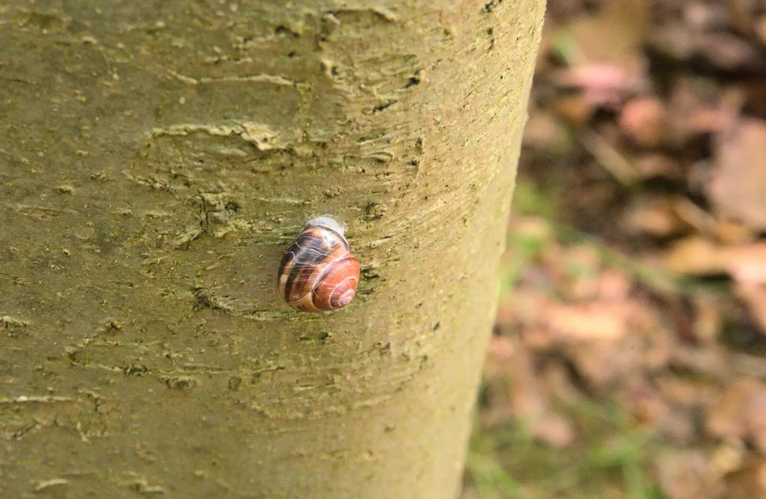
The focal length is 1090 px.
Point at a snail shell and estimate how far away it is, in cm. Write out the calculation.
Position in the image: (319, 269)
Edges: (311, 311), (328, 216)
Size in the image = sqrt((328 - 311)^2 + (311 - 216)^2) = 97 px
Physical size ≈ 2.2 cm
Depth = focal length * physical size / size in the image = 1090 * 2.2 / 97 = 24.7 cm
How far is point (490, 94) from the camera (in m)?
0.242
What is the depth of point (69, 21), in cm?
20.5
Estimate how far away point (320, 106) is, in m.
0.221
